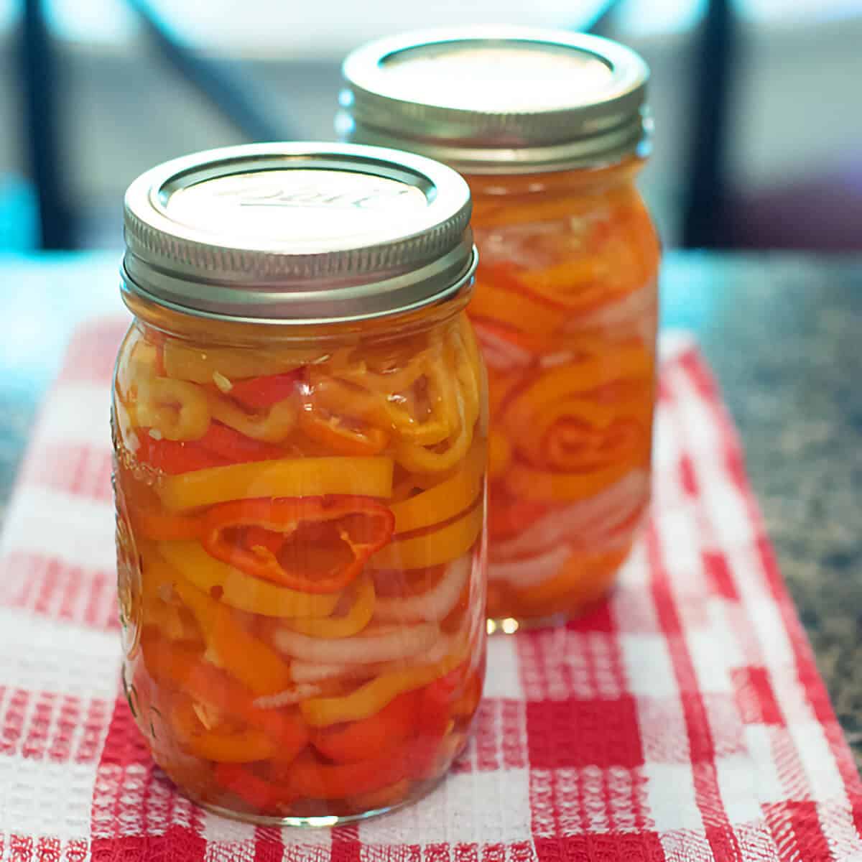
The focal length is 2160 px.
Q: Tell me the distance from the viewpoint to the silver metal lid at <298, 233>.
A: 44.6 centimeters
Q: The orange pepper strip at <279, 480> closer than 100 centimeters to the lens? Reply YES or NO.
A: YES
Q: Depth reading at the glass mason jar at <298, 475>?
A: 45.1 centimeters
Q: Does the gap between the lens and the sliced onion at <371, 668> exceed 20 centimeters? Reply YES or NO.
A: YES
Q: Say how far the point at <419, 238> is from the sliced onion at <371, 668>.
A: 9.6 centimeters
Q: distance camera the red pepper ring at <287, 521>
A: 45.5 centimeters
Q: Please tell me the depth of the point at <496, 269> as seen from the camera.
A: 52.9 centimeters
